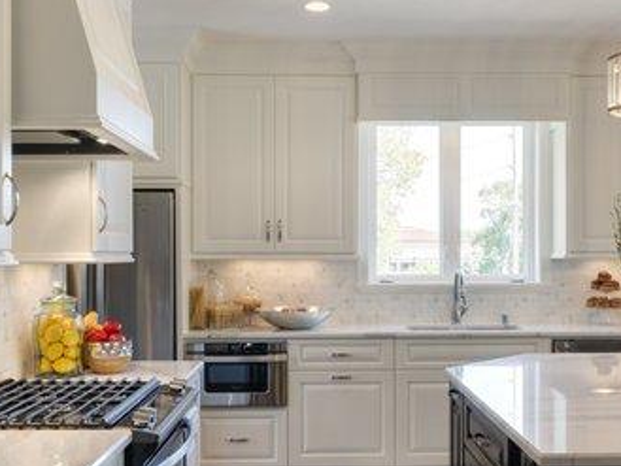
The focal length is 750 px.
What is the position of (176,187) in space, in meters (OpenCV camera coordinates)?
(-0.77, -0.26, 4.33)

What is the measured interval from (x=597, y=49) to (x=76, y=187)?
11.3 ft

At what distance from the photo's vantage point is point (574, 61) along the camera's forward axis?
470 centimetres

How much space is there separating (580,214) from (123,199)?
2.98 meters

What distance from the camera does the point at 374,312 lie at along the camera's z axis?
4984mm

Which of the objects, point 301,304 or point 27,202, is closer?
point 27,202

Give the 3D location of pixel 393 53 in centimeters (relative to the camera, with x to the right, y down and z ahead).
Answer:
(51, -111, 464)

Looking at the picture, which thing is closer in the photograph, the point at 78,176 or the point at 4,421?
the point at 4,421

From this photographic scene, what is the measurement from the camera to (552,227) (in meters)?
5.01

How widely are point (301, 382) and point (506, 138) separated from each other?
87.1 inches

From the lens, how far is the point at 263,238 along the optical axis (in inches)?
183

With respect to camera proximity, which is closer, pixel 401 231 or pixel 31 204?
pixel 31 204

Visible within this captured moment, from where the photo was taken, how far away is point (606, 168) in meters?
4.75

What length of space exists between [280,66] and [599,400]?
308cm

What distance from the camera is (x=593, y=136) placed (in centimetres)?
475

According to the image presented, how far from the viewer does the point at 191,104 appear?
183 inches

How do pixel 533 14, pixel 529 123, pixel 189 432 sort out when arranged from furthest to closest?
pixel 529 123 > pixel 533 14 > pixel 189 432

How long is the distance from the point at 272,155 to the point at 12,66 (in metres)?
2.78

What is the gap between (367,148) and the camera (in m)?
5.07

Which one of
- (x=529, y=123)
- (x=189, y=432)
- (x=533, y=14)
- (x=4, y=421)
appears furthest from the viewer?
(x=529, y=123)

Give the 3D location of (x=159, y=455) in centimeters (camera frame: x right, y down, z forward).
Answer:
(-43, 63, 212)

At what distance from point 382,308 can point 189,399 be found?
2535 mm

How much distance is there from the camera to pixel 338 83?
4.70 metres
